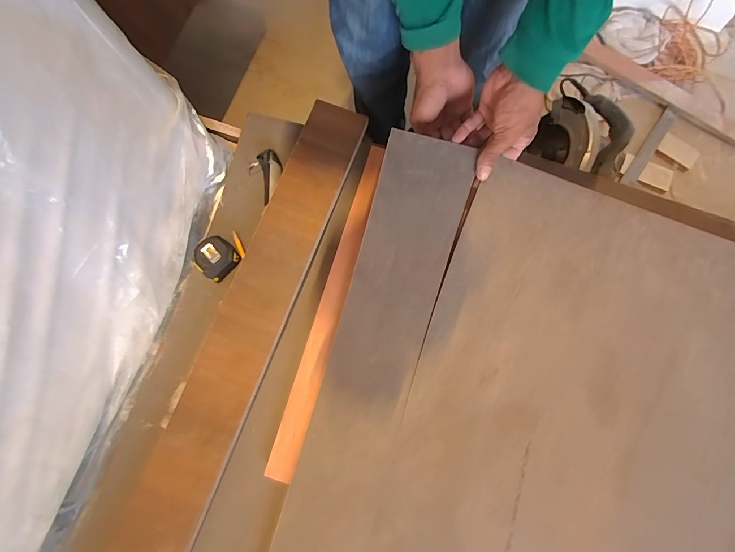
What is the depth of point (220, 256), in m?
0.563
